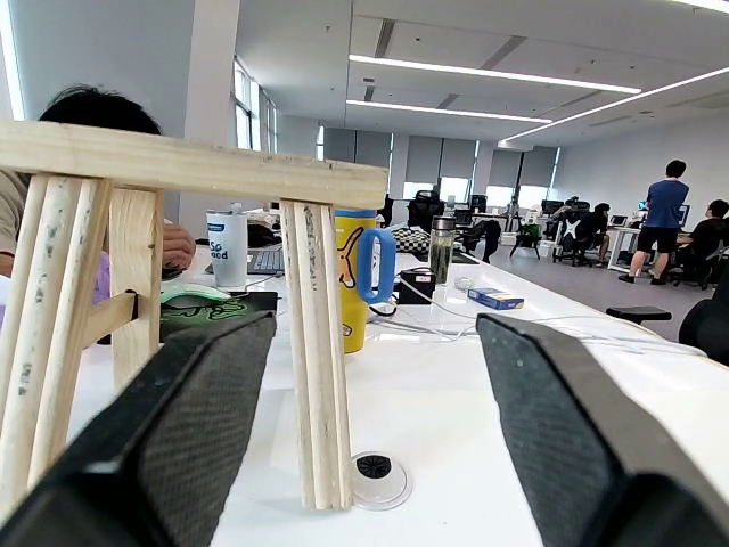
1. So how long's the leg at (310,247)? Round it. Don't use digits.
twenty-one centimetres
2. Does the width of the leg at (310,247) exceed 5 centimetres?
no
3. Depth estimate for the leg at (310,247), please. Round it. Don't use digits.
twenty-two centimetres
